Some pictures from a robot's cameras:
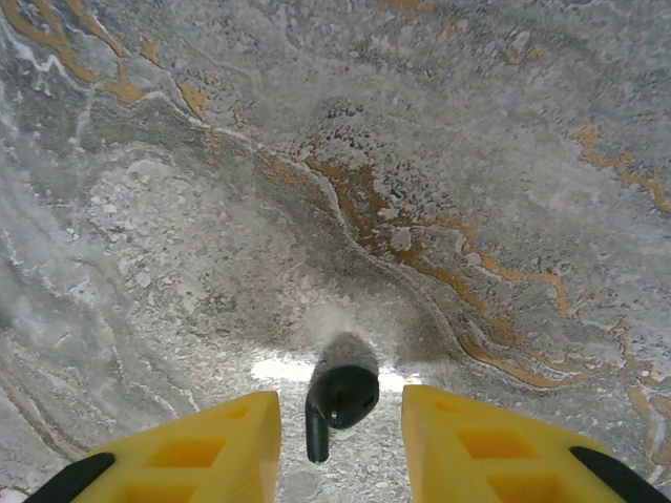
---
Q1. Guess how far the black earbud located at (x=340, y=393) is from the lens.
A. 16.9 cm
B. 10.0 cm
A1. B.

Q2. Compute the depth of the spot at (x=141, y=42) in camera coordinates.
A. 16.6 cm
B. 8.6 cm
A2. B.

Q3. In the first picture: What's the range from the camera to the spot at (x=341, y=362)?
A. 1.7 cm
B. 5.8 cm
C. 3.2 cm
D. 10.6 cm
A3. D.

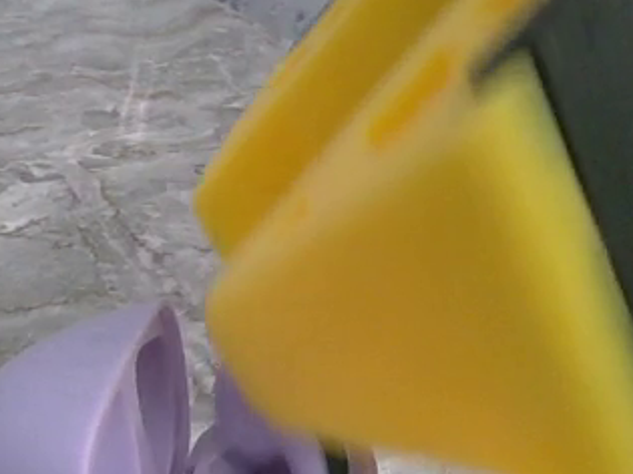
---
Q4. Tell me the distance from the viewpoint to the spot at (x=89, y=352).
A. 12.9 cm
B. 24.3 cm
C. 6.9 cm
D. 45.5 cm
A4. C.

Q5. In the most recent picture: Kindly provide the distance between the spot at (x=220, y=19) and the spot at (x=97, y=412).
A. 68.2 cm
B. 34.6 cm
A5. A.

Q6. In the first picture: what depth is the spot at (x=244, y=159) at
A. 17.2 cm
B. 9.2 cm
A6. B.

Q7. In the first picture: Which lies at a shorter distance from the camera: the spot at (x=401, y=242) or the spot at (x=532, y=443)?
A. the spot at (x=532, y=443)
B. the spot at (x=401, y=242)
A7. A.

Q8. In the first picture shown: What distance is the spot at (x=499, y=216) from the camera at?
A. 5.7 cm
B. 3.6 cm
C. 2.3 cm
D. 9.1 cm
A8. D.

